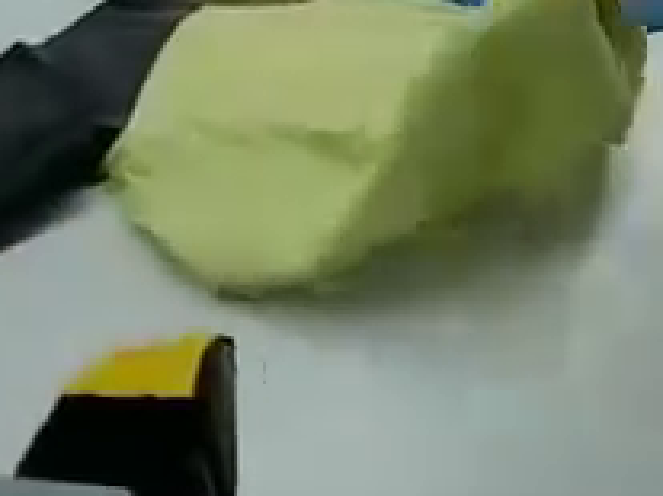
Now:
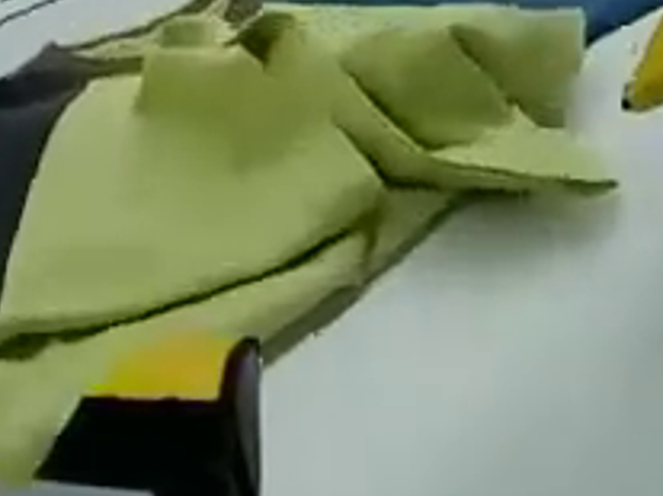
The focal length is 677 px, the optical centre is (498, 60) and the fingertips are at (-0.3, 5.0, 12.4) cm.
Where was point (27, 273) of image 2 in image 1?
[143, 134]
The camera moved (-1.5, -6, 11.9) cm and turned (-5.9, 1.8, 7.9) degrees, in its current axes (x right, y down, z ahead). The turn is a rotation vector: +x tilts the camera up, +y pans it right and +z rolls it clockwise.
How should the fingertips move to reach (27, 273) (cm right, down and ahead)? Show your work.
Match in image 1: (143, 134)
Lens distortion: too large to triangulate
Depth ≈ 18.6 cm
Right of the camera ≈ -16.6 cm
Down from the camera ≈ 7.5 cm
From the fingertips = (right, down, depth) − fingertips = (-16.6, 7.5, 18.6) − (-0.3, 5.0, 12.4) = (-16.3, 2.5, 6.2) cm
Would the fingertips close on that exact spot? no
